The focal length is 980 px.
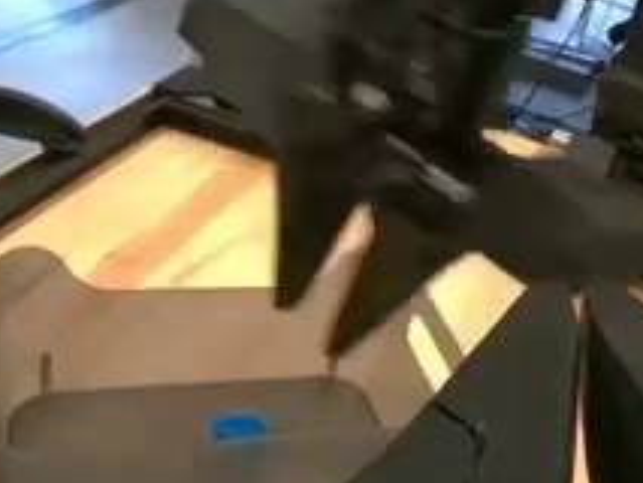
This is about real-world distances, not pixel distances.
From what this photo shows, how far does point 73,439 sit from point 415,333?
0.164 metres

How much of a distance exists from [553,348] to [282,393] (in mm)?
448

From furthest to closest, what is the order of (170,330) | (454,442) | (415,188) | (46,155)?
(46,155) > (170,330) > (415,188) > (454,442)

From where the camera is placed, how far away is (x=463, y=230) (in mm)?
284

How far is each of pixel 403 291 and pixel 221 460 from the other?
0.369 ft

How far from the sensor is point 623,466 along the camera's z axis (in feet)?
0.271

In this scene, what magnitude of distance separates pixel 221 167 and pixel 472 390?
0.671 meters

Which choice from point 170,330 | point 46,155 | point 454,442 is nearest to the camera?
point 454,442

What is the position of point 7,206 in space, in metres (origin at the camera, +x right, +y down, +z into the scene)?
(-0.187, -0.023, 0.637)

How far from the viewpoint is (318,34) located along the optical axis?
0.852ft

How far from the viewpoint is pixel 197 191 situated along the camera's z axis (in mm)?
704

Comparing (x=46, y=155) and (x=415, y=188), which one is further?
(x=46, y=155)

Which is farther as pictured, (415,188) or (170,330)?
(170,330)

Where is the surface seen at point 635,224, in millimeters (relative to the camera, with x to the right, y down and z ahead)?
(91, -4, 274)

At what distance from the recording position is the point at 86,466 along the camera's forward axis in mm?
377

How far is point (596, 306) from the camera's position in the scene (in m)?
0.096

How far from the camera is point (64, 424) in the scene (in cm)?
49.1

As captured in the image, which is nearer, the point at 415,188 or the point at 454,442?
the point at 454,442

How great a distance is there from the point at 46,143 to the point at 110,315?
0.225 metres

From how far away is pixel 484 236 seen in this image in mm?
279

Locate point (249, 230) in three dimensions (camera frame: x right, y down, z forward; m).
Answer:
(-0.045, -0.008, 0.671)

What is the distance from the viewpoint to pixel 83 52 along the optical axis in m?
3.084

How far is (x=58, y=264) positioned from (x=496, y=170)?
0.857ft
